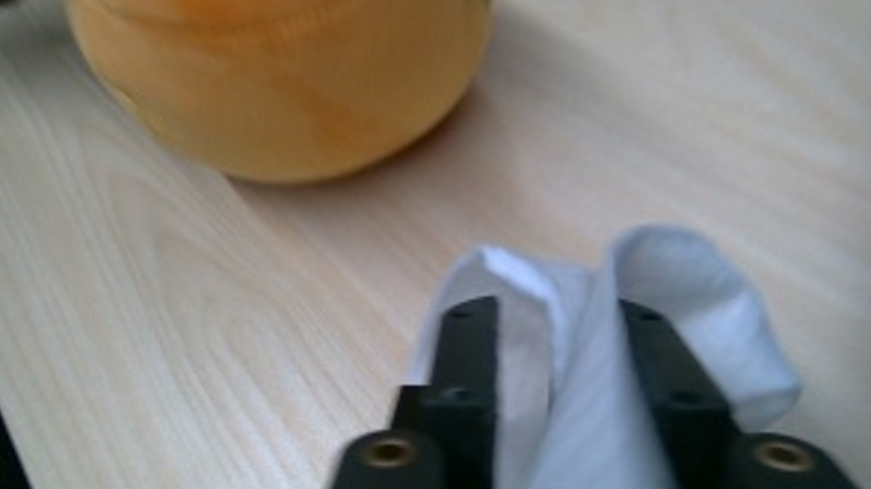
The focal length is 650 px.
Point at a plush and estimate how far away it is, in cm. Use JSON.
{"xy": [288, 57], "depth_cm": 15.3}
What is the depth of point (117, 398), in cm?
19.1
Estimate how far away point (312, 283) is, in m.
0.197
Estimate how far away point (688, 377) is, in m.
0.081
